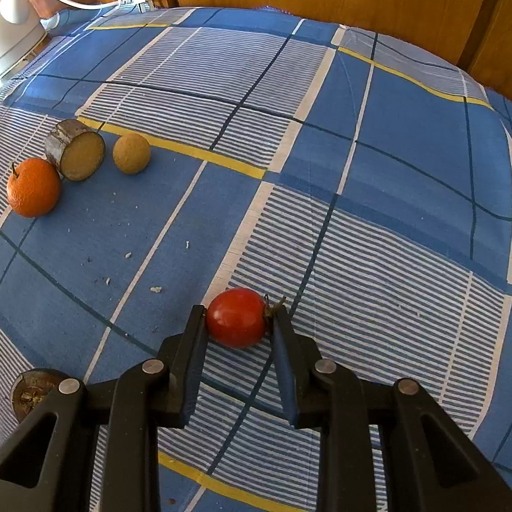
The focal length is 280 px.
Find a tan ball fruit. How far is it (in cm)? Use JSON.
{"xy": [131, 153], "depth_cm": 15.0}
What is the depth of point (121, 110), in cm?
18.5
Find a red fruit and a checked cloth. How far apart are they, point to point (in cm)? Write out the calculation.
Red fruit: pixel (236, 317), depth ≈ 10.6 cm
Checked cloth: pixel (380, 194), depth ≈ 14.2 cm
Offset across the image ≈ 9.9 cm
Depth offset = 14.2 − 10.6 = 3.6 cm
Straight-line distance = √(offset across the image² + depth offset²) = √(9.9² + 3.6²) = 10.5 cm
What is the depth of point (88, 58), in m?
0.23
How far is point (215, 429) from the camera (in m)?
0.10
